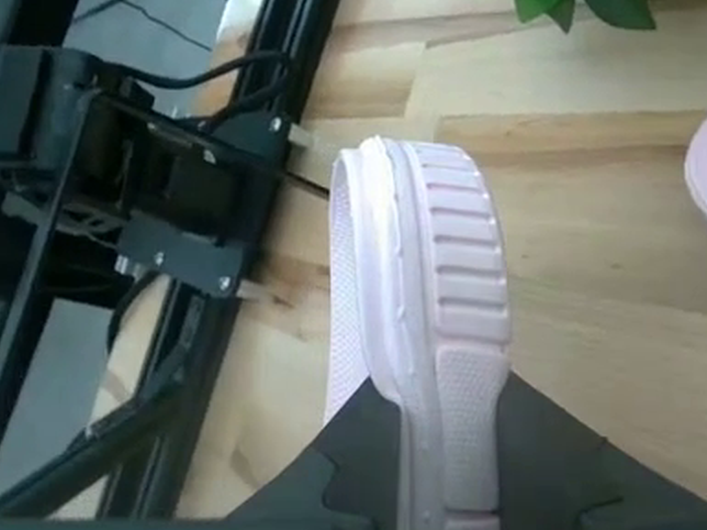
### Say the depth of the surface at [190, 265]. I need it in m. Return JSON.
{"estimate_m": 0.427}

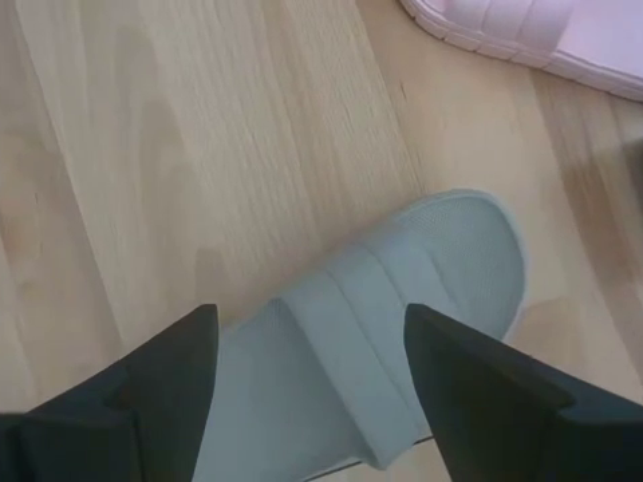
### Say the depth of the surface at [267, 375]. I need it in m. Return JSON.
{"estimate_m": 0.223}

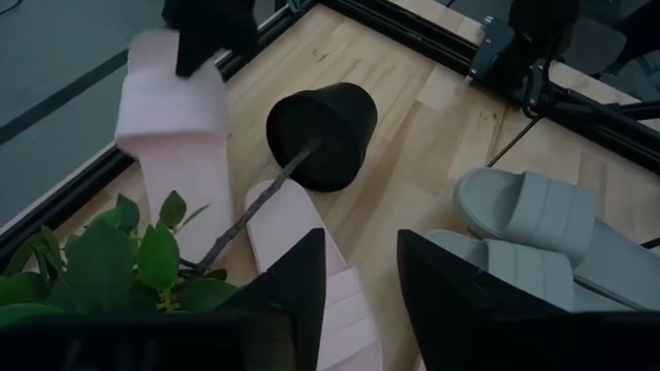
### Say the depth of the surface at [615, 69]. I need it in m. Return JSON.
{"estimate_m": 1.870}

